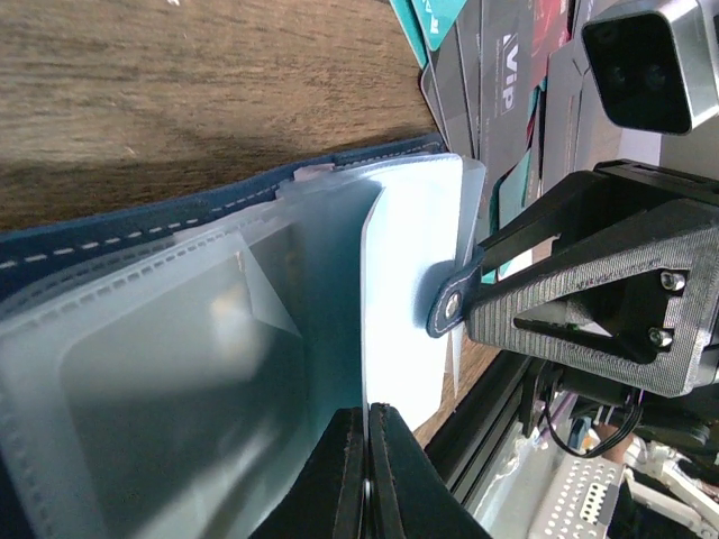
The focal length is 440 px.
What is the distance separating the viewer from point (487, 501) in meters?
0.322

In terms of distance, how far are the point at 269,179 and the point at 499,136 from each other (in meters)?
0.134

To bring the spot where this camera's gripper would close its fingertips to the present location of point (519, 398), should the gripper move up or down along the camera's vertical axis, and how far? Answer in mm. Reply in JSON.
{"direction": "down", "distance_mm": 66}

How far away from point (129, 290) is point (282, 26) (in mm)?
60

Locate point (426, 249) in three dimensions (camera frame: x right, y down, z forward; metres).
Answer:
(0.018, -0.007, 0.129)

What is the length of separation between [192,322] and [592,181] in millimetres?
161

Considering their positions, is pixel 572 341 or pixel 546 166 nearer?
pixel 572 341

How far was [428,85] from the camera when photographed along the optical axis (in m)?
0.138

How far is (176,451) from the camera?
8.2cm

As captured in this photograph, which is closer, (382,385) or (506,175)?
(382,385)

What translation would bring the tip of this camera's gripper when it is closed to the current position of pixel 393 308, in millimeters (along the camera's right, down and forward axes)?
(8, -25, 27)

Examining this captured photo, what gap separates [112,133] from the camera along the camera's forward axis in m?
0.066

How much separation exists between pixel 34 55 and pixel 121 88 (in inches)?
0.44

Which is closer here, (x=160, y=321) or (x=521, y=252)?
(x=160, y=321)

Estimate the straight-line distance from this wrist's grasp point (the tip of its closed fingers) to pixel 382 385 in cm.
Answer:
3.2

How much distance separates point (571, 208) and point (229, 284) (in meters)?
0.144

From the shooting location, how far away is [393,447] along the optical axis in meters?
0.072

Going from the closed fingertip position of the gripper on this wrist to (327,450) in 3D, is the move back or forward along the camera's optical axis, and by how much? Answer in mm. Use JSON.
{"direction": "back", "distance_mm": 25}

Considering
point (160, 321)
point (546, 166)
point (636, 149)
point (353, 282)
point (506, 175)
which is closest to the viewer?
point (160, 321)

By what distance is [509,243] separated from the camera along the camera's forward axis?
0.173 m

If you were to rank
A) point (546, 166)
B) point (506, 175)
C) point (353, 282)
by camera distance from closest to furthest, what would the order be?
point (353, 282) → point (506, 175) → point (546, 166)

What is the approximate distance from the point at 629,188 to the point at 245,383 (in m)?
0.157

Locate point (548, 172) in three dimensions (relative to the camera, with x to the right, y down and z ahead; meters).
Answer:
(0.116, -0.063, 0.274)

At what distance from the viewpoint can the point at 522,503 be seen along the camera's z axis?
48.7 cm

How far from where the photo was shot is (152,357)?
7.3cm

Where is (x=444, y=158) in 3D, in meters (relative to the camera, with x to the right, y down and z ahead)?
(0.022, -0.032, 0.123)

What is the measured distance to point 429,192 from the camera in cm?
12.2
